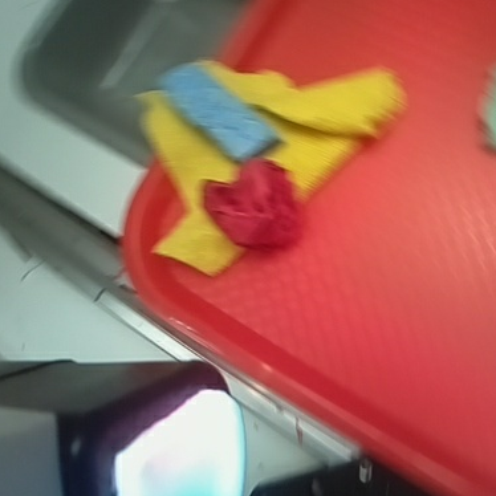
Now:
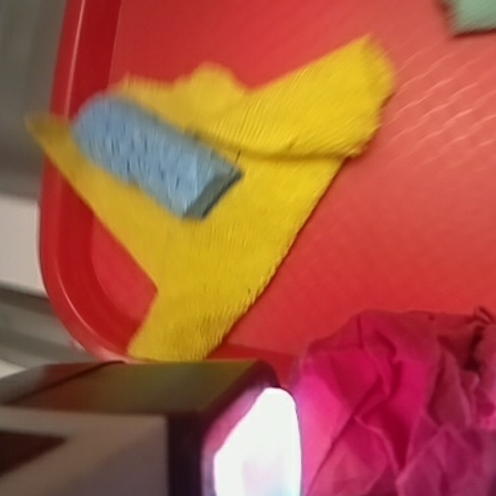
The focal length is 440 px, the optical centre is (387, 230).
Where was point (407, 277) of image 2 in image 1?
[396, 312]
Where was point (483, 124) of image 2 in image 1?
[490, 217]
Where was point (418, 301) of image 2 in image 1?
[398, 335]
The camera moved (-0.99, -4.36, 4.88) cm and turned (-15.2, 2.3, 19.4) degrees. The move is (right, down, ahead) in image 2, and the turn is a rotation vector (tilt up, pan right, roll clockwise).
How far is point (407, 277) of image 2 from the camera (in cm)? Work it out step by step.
Same point in image 1: (396, 312)
Lens distortion: small
With the camera's turn undone = (396, 312) rotated by (15.2, -2.3, -19.4) degrees = (385, 192)
Parallax in y = 192 − 277 = -85 px
Pixels from centre = 192 − 230 = -38 px
Depth = (focal length × move down − pixels from centre × move ahead) ÷ parallax = (440 × (-4.36) − (-38) × 4.88) ÷ (-85) = (-1918.4 − (-185.44)) ÷ (-85) = -1732.96 ÷ (-85) = 20.4 cm
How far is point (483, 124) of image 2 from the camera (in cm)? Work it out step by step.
Same point in image 1: (490, 217)
Lens distortion: small
With the camera's turn undone = (490, 217) rotated by (15.2, -2.3, -19.4) degrees = (446, 66)
Parallax in y = 66 − 124 = -58 px
Pixels from centre = 66 − 230 = -164 px
Depth = (focal length × move down − pixels from centre × move ahead) ÷ parallax = (440 × (-4.36) − (-164) × 4.88) ÷ (-58) = (-1918.4 − (-800.32)) ÷ (-58) = -1118.08 ÷ (-58) = 19.3 cm
